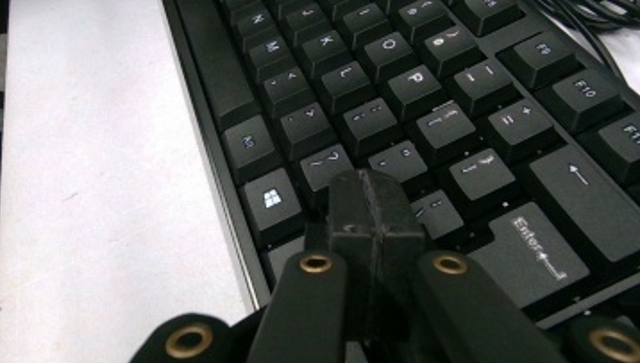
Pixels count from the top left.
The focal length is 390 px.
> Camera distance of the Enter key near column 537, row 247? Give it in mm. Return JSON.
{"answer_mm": 98}
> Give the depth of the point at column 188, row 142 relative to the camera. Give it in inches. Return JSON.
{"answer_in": 6.2}
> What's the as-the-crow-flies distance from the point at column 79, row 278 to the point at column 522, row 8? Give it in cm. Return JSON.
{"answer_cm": 18.6}
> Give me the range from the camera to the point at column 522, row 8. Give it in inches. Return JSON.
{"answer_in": 5.4}
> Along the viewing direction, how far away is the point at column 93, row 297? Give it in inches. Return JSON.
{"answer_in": 5.3}
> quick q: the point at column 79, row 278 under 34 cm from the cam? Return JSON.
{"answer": true}
